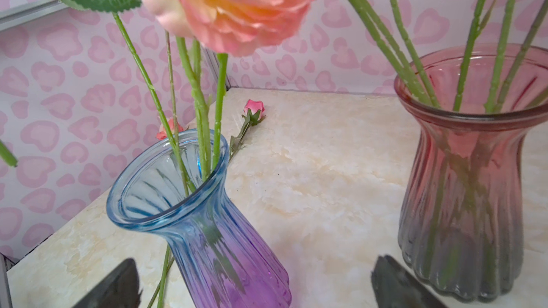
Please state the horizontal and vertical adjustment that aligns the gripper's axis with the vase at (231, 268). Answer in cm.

2.2 cm to the left, 11.6 cm down

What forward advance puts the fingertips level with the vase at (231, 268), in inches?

around 3.4 in

